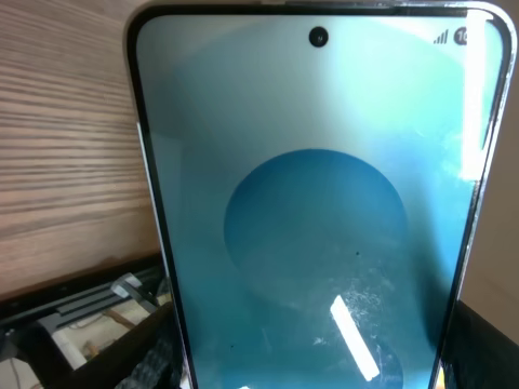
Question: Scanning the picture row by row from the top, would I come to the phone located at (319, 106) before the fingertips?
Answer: Yes

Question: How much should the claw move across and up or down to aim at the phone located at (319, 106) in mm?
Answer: Right 2 millimetres; up 57 millimetres

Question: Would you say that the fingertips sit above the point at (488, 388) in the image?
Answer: Yes

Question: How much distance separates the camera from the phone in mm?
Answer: 69 millimetres

